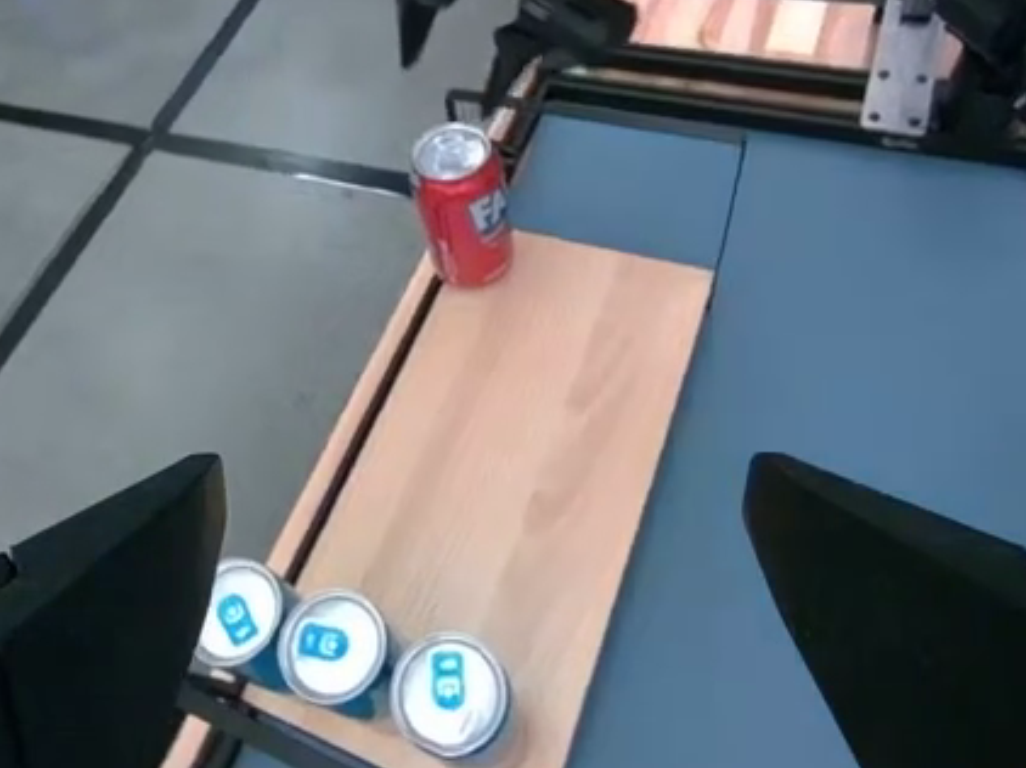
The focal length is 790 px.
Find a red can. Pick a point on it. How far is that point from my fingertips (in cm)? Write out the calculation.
Where the fingertips would meet: pixel (486, 489), depth ≈ 11.0 cm
Red can: pixel (458, 166), depth ≈ 53.3 cm
Ahead = object depth - fingertip depth = 53.3 - 11.0 = 42.3 cm
Right of the fingertips ≈ 2.0 cm
Down from the fingertips ≈ -14.4 cm
Total distance = √(ahead² + right² + down²) = √(42.3² + 2.0² + (-14.4)²) = 44.7 cm
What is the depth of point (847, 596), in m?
0.086
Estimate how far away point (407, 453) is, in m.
0.563
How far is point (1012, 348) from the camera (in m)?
0.561
